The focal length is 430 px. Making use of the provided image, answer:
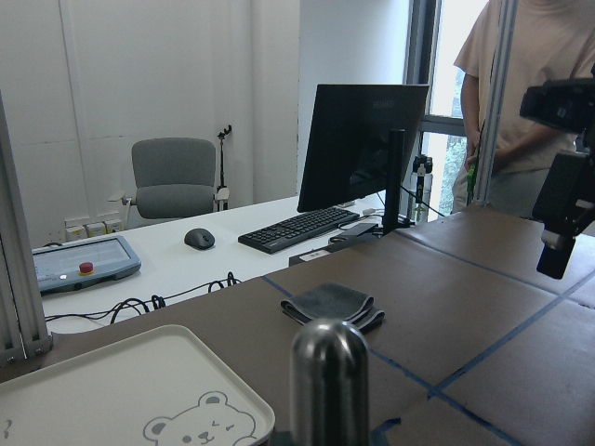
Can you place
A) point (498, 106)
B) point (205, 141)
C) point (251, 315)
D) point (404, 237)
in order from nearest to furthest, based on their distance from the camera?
point (251, 315) < point (404, 237) < point (498, 106) < point (205, 141)

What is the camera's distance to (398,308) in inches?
29.15

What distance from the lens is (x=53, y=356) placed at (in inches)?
23.25

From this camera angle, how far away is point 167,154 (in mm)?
2242

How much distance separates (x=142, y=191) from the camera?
87.66 inches

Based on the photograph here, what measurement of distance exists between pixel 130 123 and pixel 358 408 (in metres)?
2.561

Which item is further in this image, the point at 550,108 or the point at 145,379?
the point at 145,379

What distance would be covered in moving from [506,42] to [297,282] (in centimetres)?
88.6

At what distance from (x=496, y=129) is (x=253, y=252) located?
0.777 metres

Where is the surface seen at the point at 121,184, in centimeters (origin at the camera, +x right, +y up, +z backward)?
(-100.4, 23.4, -245.9)

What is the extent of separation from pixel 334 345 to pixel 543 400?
0.547 m

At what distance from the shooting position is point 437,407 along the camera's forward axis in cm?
52.0

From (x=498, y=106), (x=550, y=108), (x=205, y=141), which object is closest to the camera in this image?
(x=550, y=108)

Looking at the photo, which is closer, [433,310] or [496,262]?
[433,310]

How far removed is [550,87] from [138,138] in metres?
2.380

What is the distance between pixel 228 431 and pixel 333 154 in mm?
743

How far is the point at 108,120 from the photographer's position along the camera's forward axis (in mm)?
2339

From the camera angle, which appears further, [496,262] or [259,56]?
[259,56]

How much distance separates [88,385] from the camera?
541mm

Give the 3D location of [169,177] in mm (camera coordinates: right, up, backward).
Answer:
(-669, 254, -2258)

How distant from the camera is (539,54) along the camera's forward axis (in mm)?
1428

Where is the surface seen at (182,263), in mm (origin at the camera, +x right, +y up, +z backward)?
(-298, -98, -1120)

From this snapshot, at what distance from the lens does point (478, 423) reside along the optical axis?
49.7cm
